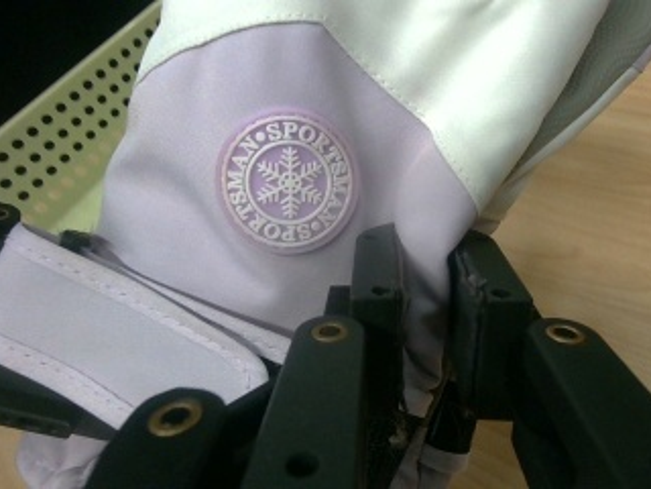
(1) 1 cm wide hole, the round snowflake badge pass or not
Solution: no
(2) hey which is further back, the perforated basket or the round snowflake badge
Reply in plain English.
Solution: For the perforated basket versus the round snowflake badge, the deeper object is the perforated basket.
